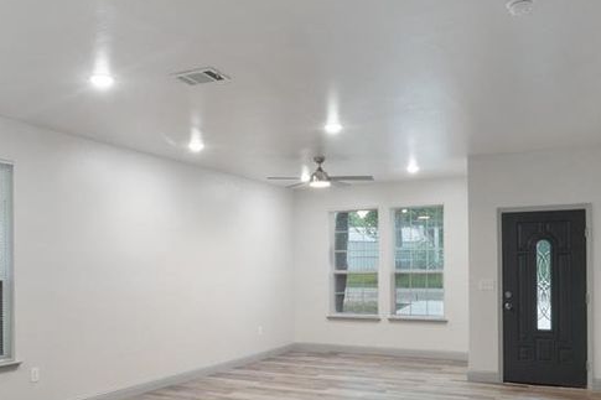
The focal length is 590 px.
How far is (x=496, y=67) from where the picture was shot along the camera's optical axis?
4051 mm

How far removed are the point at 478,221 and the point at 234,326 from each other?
11.8 feet

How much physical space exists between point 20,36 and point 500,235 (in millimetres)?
5460

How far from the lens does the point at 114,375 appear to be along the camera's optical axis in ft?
20.1

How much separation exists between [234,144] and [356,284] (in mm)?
4019

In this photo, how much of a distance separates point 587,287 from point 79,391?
5.53 metres

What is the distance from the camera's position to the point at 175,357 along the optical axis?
23.1 feet

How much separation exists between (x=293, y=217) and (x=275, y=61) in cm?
620

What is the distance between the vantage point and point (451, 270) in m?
8.72

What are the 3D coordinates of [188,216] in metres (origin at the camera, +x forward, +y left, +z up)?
(7.49, 1.40, -0.22)

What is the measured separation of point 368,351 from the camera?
9.19 meters

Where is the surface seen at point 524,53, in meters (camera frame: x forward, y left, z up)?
(3.80, -1.39, 0.89)

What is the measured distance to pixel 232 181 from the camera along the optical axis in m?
8.45

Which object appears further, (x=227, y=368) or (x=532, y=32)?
(x=227, y=368)

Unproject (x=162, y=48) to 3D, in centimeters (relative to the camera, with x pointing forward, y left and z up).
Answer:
(369, 83, 89)

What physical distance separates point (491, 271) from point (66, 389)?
15.9 ft

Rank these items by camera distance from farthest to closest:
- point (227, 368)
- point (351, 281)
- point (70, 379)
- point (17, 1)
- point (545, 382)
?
point (351, 281)
point (227, 368)
point (545, 382)
point (70, 379)
point (17, 1)

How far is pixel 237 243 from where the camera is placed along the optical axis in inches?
332

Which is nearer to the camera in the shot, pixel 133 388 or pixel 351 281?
pixel 133 388

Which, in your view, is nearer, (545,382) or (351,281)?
(545,382)

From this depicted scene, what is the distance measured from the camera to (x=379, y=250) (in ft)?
30.6

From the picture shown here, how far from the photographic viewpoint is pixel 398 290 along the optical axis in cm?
922

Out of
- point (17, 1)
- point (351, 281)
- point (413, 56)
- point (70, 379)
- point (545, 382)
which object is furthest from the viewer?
point (351, 281)
